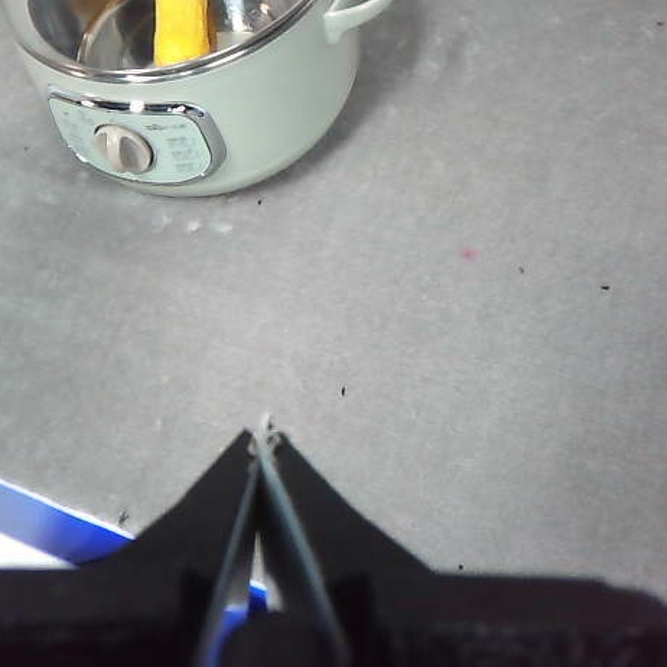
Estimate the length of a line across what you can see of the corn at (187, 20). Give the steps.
Actual size ≈ 3.9 cm
Edges: (155, 20), (208, 20)
Size in the image = 208 − 155 = 53 px
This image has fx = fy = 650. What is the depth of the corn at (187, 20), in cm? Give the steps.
Depth = focal length × actual size / size in the image = 650 × 3.9 / 53 = 47.8 cm
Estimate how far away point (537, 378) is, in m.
0.41
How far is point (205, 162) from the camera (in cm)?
43.9
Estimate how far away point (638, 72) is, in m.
0.50
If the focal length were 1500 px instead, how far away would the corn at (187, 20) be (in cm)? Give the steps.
Depth = focal length × actual size / size in the image = 1500 × 3.9 / 53 = 110.4 cm
